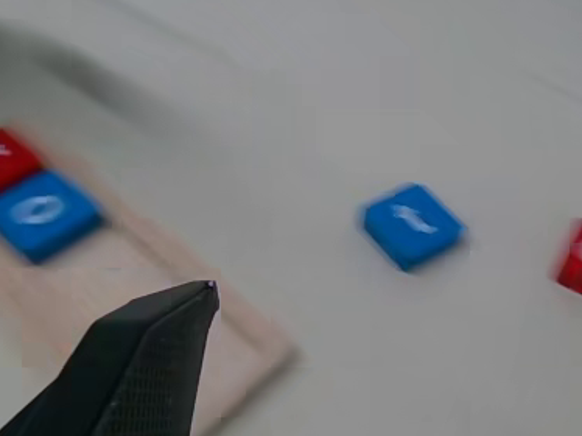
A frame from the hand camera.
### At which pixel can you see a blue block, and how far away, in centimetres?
[413, 225], 24 cm

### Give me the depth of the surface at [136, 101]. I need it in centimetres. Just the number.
29

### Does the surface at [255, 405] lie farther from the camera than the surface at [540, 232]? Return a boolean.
false

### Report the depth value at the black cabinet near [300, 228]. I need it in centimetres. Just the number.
not visible

